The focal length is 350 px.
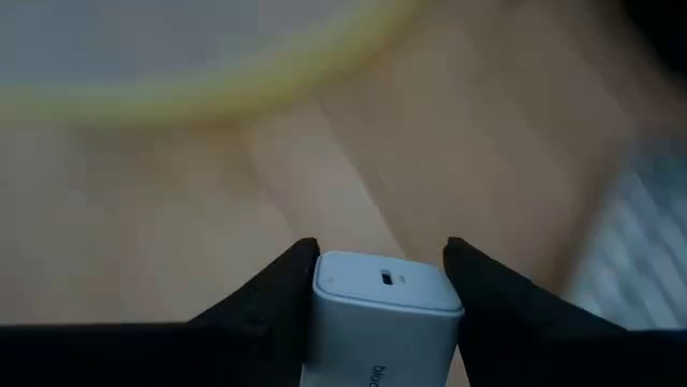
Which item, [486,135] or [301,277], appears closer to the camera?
[301,277]

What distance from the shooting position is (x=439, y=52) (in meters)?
0.193

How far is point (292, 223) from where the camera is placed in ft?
0.592

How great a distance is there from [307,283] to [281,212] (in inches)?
4.06

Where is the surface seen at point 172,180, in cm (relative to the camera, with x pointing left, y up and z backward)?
(9.6, 0.8, -19.3)

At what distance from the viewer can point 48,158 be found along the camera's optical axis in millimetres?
205

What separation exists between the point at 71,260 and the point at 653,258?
0.279m

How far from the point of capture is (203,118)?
7.86 inches

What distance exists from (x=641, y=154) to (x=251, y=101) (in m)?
0.203

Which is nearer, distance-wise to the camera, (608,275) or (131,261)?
(608,275)

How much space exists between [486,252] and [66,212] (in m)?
0.229

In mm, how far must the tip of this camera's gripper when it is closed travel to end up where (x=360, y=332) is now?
27

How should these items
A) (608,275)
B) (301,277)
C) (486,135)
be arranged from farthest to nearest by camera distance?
(486,135)
(608,275)
(301,277)

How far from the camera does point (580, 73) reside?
18.1 centimetres

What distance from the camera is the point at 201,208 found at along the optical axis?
0.188 meters

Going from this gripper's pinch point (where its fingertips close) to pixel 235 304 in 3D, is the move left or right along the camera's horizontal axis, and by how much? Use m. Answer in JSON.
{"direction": "left", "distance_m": 0.031}

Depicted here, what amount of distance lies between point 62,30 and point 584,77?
1.038 ft

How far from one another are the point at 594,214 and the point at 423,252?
0.272 ft

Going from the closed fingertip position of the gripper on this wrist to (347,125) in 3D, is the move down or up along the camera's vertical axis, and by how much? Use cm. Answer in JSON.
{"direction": "up", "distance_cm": 5.6}

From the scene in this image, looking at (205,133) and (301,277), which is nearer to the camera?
(301,277)

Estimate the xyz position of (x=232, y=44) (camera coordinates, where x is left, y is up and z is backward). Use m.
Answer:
(0.067, 0.090, -0.208)

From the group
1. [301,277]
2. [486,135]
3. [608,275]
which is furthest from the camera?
[486,135]

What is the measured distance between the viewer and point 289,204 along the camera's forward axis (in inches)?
7.20

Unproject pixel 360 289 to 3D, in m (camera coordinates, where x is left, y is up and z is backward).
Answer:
(-0.004, -0.024, -0.089)

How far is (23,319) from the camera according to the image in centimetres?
18.5

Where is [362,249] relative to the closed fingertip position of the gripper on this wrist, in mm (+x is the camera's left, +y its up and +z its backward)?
(1, -9, -64)

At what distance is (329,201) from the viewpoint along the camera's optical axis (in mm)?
181
